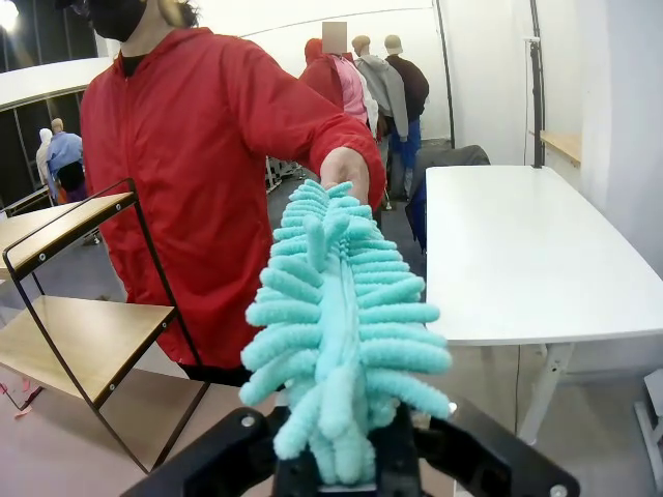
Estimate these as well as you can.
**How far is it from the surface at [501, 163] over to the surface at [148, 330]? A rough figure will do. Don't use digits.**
one hundred forty-six inches

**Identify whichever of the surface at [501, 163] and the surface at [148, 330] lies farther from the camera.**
the surface at [501, 163]

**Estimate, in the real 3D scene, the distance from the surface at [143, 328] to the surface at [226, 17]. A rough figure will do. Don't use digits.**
two hundred fifty-eight inches

